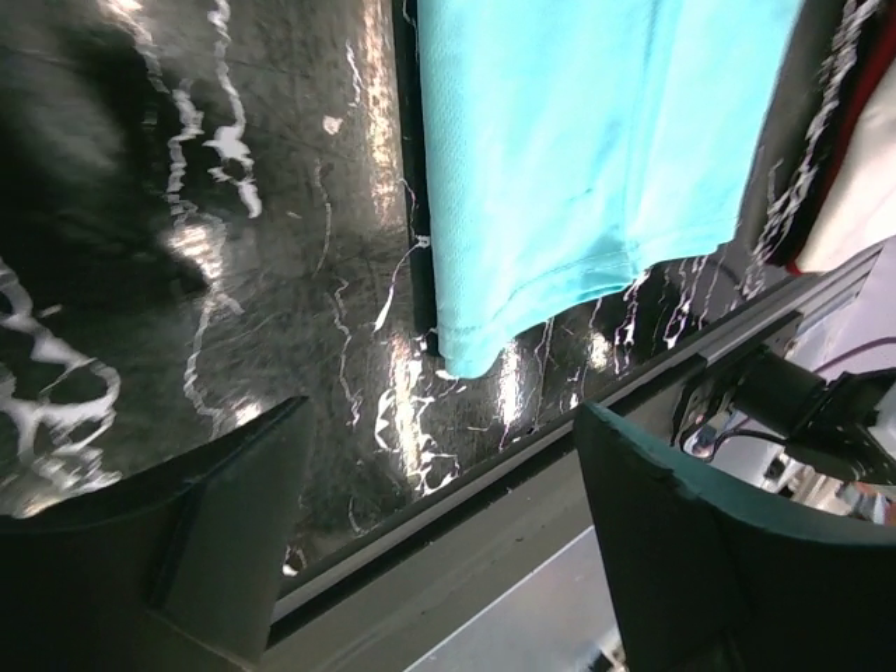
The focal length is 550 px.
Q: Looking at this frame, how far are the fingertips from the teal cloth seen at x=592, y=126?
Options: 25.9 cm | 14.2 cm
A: 14.2 cm
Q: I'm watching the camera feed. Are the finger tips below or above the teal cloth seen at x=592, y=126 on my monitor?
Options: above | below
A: below
